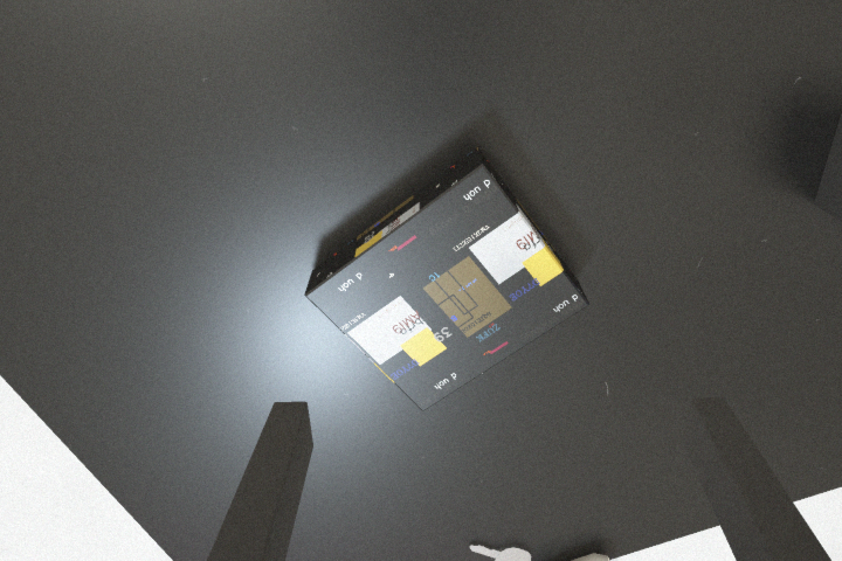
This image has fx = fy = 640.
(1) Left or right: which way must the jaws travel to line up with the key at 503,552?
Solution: right
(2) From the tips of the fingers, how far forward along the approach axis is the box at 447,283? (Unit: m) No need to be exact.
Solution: 0.14 m
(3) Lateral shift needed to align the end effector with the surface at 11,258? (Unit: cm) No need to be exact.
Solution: left by 19 cm
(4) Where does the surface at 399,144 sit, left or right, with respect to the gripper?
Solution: left
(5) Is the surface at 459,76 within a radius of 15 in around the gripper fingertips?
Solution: yep
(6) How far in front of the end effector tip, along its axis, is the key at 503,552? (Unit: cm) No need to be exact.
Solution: 15 cm
